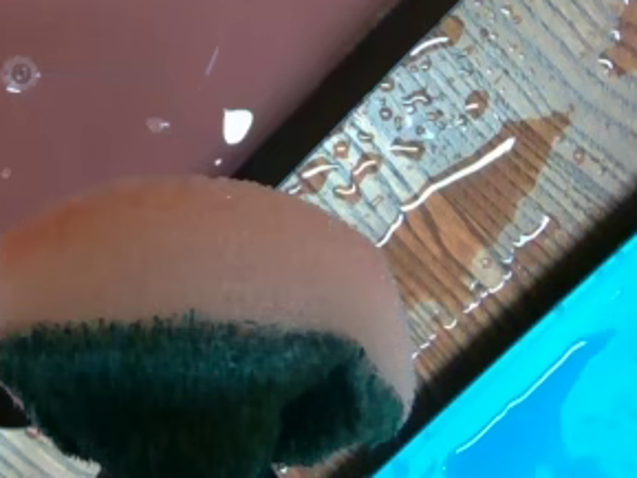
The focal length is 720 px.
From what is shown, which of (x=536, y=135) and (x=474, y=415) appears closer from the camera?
(x=536, y=135)

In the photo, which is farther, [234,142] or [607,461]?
[607,461]

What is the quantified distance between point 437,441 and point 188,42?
19.1 centimetres

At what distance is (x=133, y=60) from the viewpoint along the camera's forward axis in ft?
0.785

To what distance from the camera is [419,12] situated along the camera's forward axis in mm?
237

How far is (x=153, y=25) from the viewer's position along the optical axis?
237mm

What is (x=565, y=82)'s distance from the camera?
0.922 ft

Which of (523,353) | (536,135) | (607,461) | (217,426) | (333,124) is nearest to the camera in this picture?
(217,426)

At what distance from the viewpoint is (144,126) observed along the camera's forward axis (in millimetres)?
246

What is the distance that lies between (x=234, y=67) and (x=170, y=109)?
0.027m

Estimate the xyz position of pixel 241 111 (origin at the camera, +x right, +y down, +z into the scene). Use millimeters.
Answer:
(-28, -45, 252)

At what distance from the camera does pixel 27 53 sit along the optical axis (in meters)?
0.231

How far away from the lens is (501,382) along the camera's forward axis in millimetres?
309

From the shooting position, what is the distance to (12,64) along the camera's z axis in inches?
9.08

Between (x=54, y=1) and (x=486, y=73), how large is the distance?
157 millimetres

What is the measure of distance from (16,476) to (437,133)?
21.6 cm

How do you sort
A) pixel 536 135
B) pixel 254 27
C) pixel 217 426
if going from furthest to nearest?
1. pixel 536 135
2. pixel 254 27
3. pixel 217 426

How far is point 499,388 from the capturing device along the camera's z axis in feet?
1.018

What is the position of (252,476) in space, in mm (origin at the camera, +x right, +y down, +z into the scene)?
(-7, 24, 74)

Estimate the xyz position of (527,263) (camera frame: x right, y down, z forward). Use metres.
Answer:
(0.080, 0.009, 0.300)

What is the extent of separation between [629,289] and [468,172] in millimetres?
82

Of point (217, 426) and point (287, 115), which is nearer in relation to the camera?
point (217, 426)
